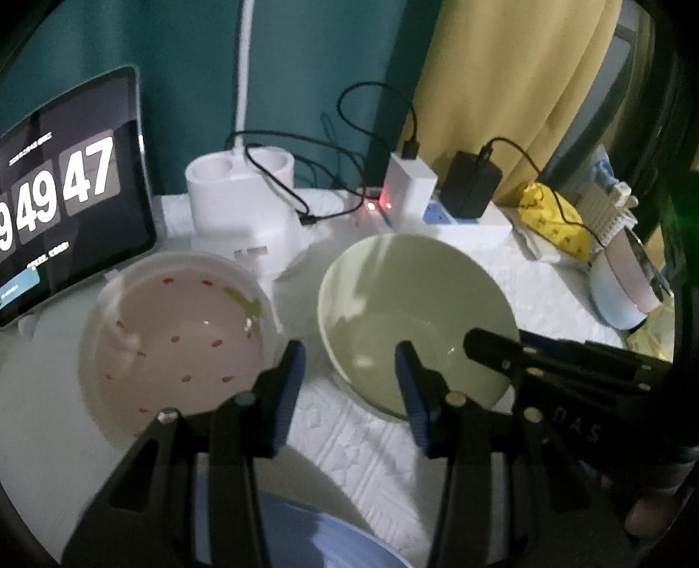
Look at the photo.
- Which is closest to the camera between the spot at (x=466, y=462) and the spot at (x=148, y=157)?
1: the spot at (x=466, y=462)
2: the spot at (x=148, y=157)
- 1
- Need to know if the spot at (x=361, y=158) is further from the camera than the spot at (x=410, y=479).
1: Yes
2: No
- 1
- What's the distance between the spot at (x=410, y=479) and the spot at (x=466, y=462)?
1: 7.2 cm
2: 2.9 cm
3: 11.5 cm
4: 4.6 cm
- 3
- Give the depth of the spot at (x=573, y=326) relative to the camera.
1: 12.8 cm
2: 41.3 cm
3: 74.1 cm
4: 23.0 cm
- 4
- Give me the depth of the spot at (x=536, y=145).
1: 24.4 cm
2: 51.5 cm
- 1
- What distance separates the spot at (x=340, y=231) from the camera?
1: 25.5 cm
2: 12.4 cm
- 1
